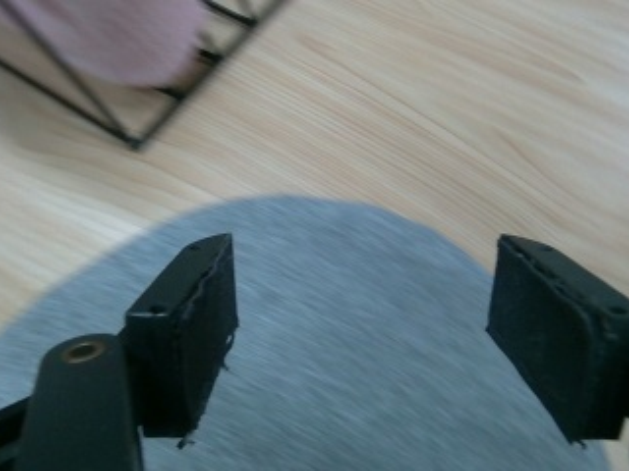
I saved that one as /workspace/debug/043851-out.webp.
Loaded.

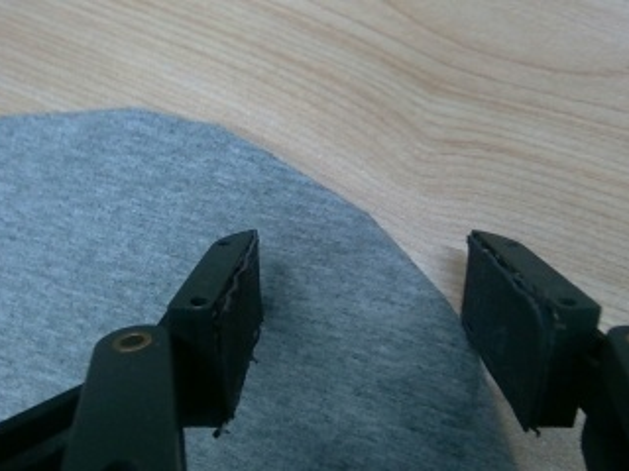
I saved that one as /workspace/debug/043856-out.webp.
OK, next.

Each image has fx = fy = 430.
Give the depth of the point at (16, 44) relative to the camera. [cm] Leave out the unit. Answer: 14.0
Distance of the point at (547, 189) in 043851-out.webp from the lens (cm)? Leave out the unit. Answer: 19.8
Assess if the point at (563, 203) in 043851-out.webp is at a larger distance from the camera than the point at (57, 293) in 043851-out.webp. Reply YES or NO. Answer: YES
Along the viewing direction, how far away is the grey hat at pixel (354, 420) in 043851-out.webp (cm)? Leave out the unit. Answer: 15.8
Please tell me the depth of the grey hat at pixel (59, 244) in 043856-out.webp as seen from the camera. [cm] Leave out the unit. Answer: 11.7
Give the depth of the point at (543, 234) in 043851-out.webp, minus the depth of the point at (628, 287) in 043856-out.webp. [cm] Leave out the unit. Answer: 8.3
